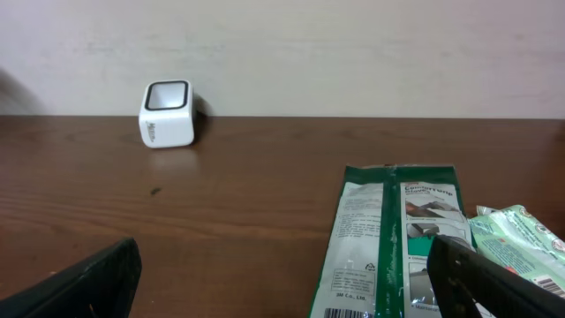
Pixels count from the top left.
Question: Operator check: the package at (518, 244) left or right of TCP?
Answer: Right.

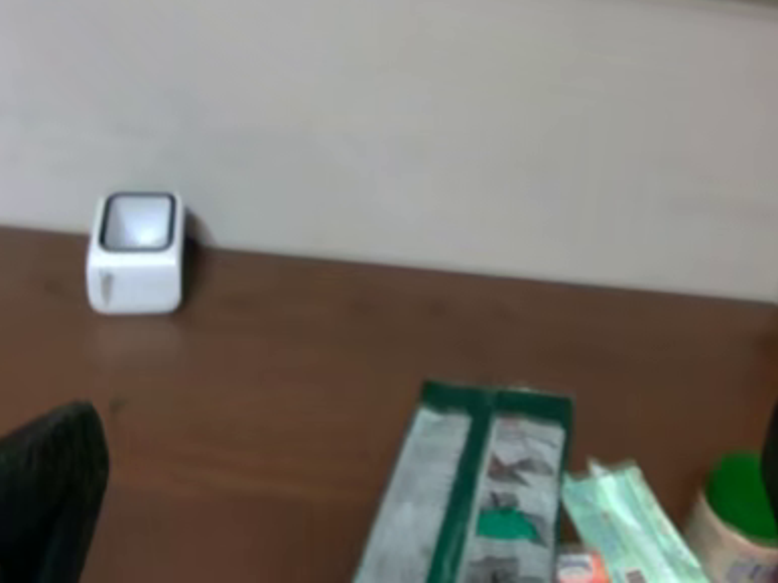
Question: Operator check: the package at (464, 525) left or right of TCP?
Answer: Right.

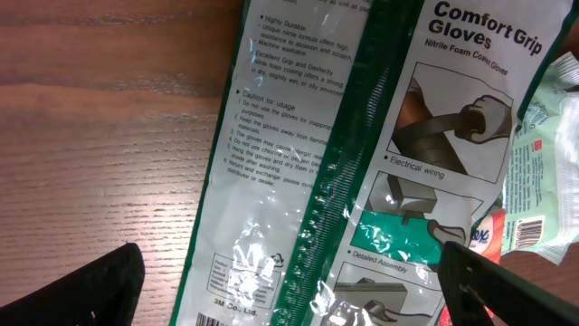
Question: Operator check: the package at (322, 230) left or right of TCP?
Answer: Right.

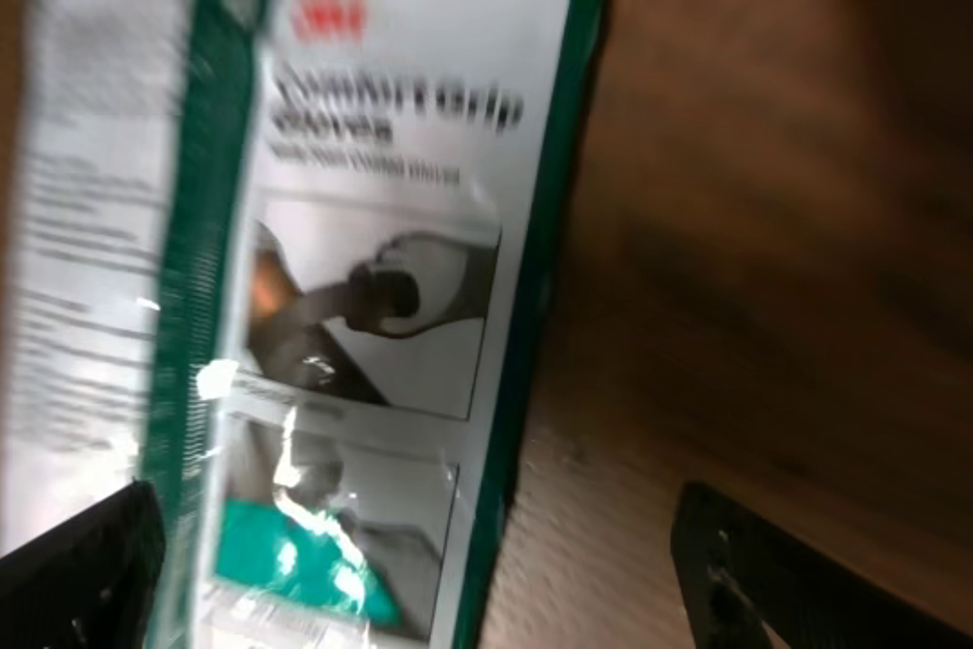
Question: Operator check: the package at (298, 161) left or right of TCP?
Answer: Left.

